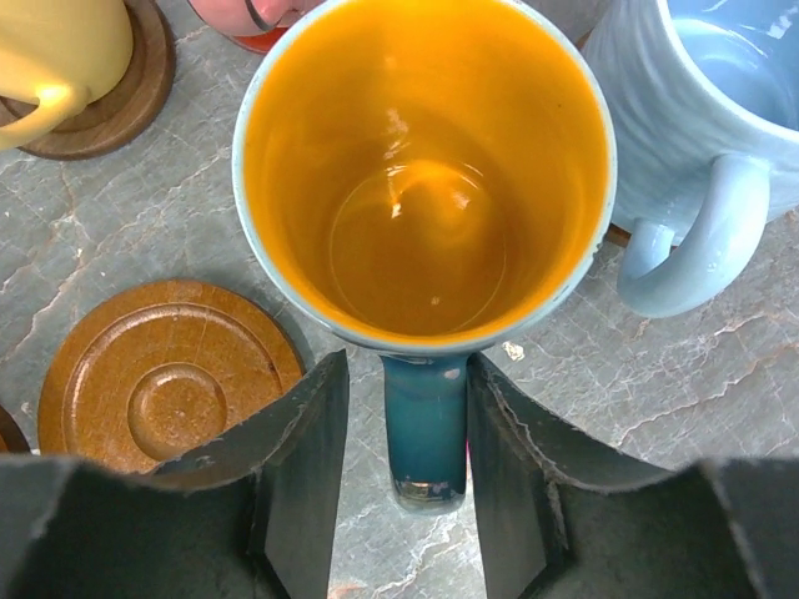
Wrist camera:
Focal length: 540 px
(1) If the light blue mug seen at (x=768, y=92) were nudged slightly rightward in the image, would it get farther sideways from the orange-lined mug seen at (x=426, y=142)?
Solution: Yes.
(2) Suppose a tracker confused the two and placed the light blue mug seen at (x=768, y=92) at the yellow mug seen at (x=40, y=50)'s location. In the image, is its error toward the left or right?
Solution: Left.
